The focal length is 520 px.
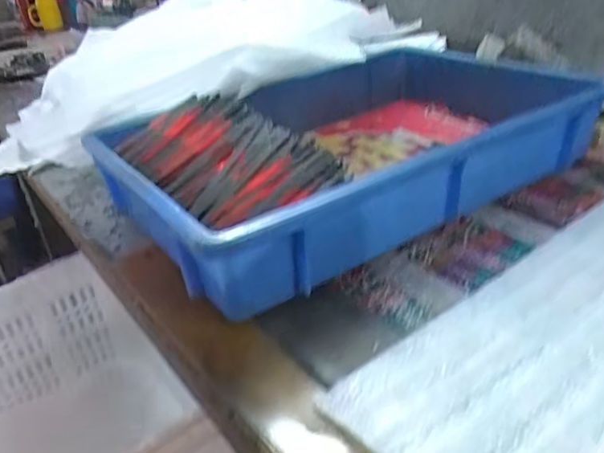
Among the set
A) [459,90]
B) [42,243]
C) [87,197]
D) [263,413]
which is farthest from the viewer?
[42,243]

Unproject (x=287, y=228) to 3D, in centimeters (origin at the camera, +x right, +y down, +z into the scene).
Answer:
(-0.9, 0.1, 32.0)

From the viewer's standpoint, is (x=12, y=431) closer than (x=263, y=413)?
No

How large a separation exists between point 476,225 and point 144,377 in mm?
539

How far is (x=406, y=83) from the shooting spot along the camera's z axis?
680mm

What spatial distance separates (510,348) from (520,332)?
0.02 m

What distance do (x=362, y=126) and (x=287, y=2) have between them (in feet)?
0.69

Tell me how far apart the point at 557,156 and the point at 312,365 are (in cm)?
31.7

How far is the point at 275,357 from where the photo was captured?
32.8 cm

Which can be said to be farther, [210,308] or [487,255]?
[487,255]

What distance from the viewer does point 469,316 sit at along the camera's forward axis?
351mm

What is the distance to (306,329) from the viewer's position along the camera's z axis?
347 millimetres

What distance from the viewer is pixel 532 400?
28.9 centimetres

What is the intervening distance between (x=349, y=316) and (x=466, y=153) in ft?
0.49

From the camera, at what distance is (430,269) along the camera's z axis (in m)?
0.40

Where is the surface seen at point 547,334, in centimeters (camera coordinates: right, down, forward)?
(14.9, 6.6, 32.9)

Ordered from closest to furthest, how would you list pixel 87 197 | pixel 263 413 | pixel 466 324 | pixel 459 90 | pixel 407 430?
pixel 407 430 < pixel 263 413 < pixel 466 324 < pixel 87 197 < pixel 459 90

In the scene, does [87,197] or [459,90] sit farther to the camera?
[459,90]

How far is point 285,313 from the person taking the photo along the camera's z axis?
0.36 metres

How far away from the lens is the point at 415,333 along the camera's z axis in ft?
1.10

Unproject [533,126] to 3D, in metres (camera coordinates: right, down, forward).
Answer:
(0.186, -0.081, 0.434)

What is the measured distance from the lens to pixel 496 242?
0.42 meters

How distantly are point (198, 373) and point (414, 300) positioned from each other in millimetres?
154
